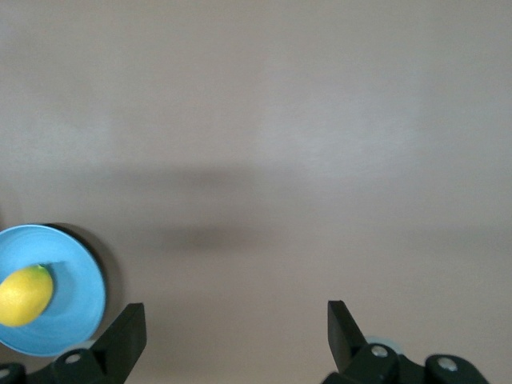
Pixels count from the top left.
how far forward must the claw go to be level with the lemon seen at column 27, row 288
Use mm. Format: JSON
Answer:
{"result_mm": 242}
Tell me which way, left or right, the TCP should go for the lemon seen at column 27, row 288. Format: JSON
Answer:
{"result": "left"}
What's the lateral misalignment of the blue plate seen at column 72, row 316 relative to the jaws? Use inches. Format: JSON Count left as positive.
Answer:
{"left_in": 10.5}
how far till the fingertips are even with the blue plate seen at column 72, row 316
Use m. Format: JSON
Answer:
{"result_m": 0.283}
